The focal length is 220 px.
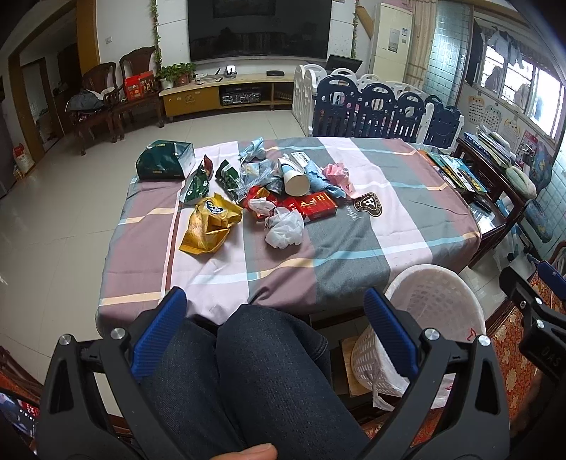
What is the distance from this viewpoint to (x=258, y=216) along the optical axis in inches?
16.95

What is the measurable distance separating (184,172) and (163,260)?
0.871ft

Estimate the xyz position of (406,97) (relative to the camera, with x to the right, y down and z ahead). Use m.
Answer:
(1.171, -1.155, 1.403)

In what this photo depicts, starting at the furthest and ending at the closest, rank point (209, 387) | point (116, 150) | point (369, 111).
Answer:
point (116, 150) > point (369, 111) > point (209, 387)

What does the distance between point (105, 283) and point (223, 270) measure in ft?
0.823

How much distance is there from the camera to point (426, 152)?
685 mm

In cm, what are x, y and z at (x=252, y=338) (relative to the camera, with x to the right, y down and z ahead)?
(-2.4, 12.3, 22.0)

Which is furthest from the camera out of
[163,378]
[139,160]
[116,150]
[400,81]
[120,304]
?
[400,81]

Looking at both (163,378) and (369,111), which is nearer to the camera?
(163,378)

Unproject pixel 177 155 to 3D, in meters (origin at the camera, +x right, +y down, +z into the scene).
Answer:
(-0.248, -0.185, 0.500)

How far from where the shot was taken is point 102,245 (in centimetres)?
99.9

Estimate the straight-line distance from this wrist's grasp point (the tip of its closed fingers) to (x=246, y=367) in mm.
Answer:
135

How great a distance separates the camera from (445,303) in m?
0.363

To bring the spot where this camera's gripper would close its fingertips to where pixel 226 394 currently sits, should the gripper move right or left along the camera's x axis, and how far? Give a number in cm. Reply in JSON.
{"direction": "left", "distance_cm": 5.3}

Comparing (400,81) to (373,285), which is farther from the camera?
(400,81)

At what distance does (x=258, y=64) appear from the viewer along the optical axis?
2.120 m

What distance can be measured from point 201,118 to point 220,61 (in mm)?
803

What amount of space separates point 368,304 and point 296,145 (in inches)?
25.29

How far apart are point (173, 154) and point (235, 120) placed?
180.0cm

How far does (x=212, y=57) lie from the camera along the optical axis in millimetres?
1918

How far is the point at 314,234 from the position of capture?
0.421m

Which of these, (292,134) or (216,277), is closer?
(216,277)

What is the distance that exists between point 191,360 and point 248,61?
2.875 m

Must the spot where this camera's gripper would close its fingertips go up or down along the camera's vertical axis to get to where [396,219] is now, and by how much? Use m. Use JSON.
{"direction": "up", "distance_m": 0.054}

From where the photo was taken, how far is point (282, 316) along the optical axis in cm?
25.9

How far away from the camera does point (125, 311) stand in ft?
0.961

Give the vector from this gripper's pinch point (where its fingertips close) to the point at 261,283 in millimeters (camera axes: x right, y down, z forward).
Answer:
(-20, 53, 206)
